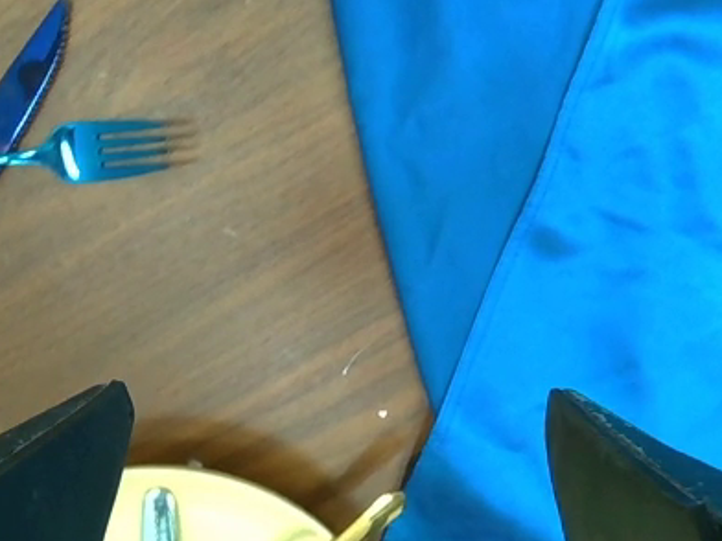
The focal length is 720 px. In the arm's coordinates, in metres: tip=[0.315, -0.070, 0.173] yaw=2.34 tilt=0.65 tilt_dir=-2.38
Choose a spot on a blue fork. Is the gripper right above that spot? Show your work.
Blue fork: pixel (107, 148)
Where the gripper would land: (347, 267)
Offset right in the image: about -0.096 m
Offset up in the image: about 0.049 m
Image right, in the arm's axes = (cos(yaw), sin(yaw)) = (cos(2.34), sin(2.34)) = (-0.696, 0.718)
Image up, in the arm's axes = (-sin(yaw), cos(yaw)) = (-0.718, -0.696)
Move = offset right * image right + offset up * image up = -0.096 * (-0.696, 0.718) + 0.049 * (-0.718, -0.696) = (0.032, -0.103) m
Goal = tip + move = (0.315, -0.070) + (0.032, -0.103) = (0.347, -0.173) m
Length of the move = sqrt(0.032^2 + (-0.103)^2) = 0.108 m
Lined up (within 0.02 m)? 0.108 >= 0.02, so no
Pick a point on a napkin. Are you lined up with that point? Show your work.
Napkin: pixel (617, 45)
Where the gripper would land: (347, 267)
Offset right in the image: about 0.109 m
Offset up in the image: about 0.092 m
Image right, in the arm's axes = (cos(yaw), sin(yaw)) = (cos(2.34), sin(2.34)) = (-0.696, 0.718)
Image up, in the arm's axes = (-sin(yaw), cos(yaw)) = (-0.718, -0.696)
Move = offset right * image right + offset up * image up = 0.109 * (-0.696, 0.718) + 0.092 * (-0.718, -0.696) = (-0.142, 0.014) m
Goal = tip + move = (0.315, -0.070) + (-0.142, 0.014) = (0.173, -0.056) m
Length of the move = sqrt((-0.142)^2 + 0.014^2) = 0.143 m
Lined up (within 0.02 m)? 0.143 >= 0.02, so no
